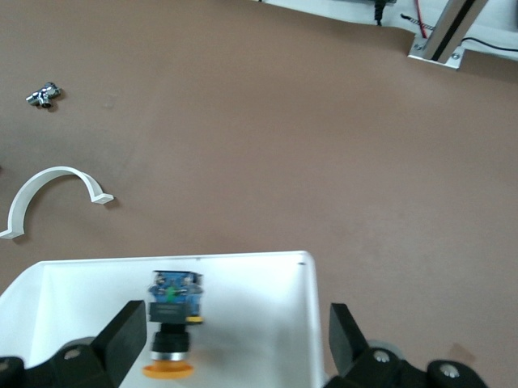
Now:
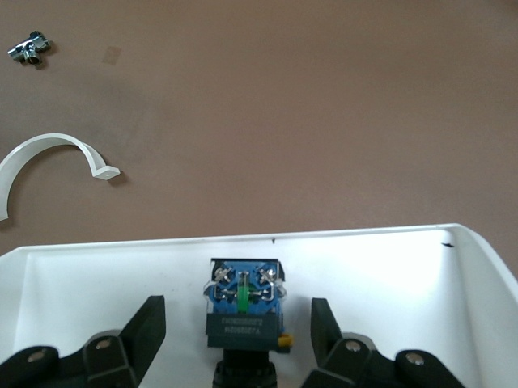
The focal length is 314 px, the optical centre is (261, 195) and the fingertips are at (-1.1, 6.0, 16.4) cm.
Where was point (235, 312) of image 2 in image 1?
[165, 301]
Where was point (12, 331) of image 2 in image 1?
[33, 320]
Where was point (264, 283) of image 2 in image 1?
[183, 285]
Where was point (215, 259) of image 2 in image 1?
[157, 271]
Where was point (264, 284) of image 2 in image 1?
[183, 285]
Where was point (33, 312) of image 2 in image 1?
[47, 305]
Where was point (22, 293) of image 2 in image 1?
[40, 293]
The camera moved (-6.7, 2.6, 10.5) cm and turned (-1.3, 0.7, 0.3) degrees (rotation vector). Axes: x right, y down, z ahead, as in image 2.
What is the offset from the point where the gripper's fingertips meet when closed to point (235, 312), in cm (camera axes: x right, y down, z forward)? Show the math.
Match in image 1: (165, 301)
Lens distortion: small
With the camera's turn undone = (165, 301) rotated by (1.3, -0.7, -0.3) degrees = (162, 294)
Disparity in x = 162 - 235 = -73 px
Pixels from centre = 162 - 261 = -99 px
Depth = (focal length · move right - pixels from centre · move ahead) / disparity = (314 · (-6.7) - (-99) · 10.5) / (-73) = (-2103.8 - (-1039.5)) / (-73) = -1064.3 / (-73) = 14.6 cm
Right of the camera = (x - centre x) · depth / focal length = (235 - 261) · 14.6 / 314 = -1.2 cm
Down from the camera = (y - centre y) · depth / focal length = (312 - 195) · 14.6 / 314 = 5.4 cm
From the fingertips = (right, down, depth) - fingertips = (-1.2, 5.4, 14.6) - (-1.1, 6.0, 16.4) = (-0.1, -0.6, -1.8) cm
If I closed now, would that point be between the fingertips? yes
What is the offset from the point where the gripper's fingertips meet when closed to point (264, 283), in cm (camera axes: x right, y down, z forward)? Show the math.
Match in image 1: (183, 285)
Lens distortion: small
With the camera's turn undone = (183, 285) rotated by (1.3, -0.7, -0.3) degrees = (180, 278)
Disparity in x = 180 - 264 = -84 px
Pixels from centre = 180 - 261 = -81 px
Depth = (focal length · move right - pixels from centre · move ahead) / disparity = (314 · (-6.7) - (-81) · 10.5) / (-84) = (-2103.8 - (-850.5)) / (-84) = -1253.3 / (-84) = 14.9 cm
Right of the camera = (x - centre x) · depth / focal length = (264 - 261) · 14.9 / 314 = 0.1 cm
Down from the camera = (y - centre y) · depth / focal length = (283 - 195) · 14.9 / 314 = 4.2 cm
From the fingertips = (right, down, depth) - fingertips = (0.1, 4.2, 14.9) - (-1.1, 6.0, 16.4) = (1.2, -1.8, -1.5) cm
If I closed now, would that point be between the fingertips? no
